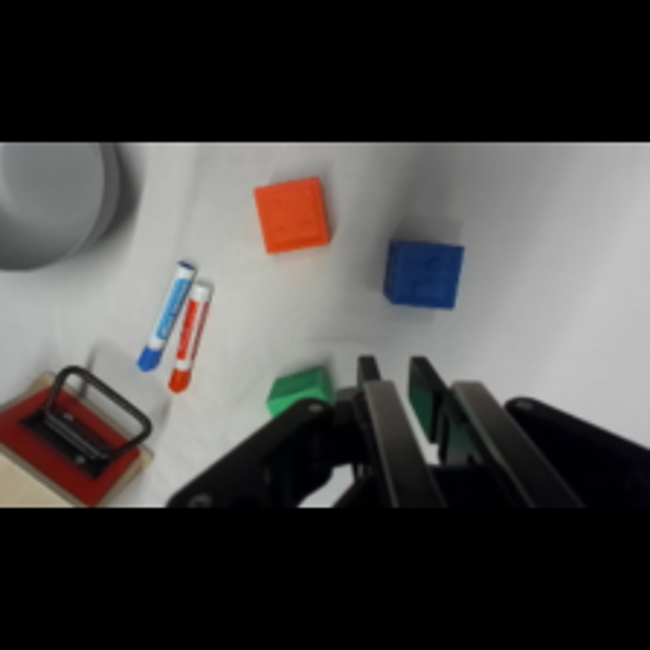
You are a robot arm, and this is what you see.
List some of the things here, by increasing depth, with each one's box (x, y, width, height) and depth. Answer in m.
- orange block: [255, 180, 76, 72]; 0.291 m
- blue block: [386, 241, 78, 69]; 0.298 m
- green block: [267, 369, 67, 49]; 0.333 m
- gray bowl: [0, 142, 119, 128]; 0.335 m
- blue marker: [139, 261, 58, 110]; 0.340 m
- red marker: [168, 284, 44, 111]; 0.342 m

